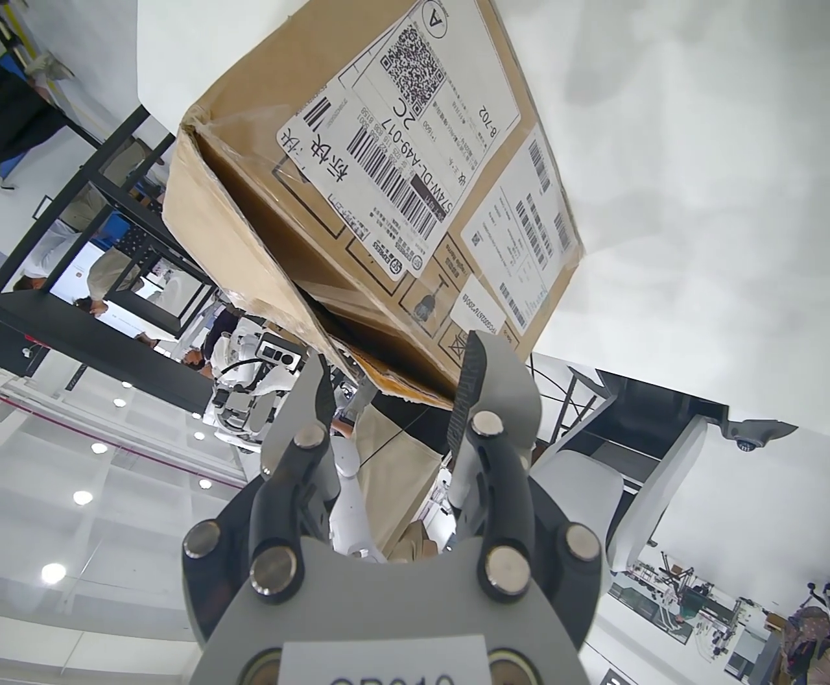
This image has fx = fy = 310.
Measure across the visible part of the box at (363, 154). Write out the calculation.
Physical span ≈ 22.9 cm
Edge pixels: (265, 40), (531, 350)
Span in pixels = √((531 - 265)² + (350 - 40)²) = 408 px
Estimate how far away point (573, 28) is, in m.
0.14
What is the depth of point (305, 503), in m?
0.07
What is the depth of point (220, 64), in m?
0.31
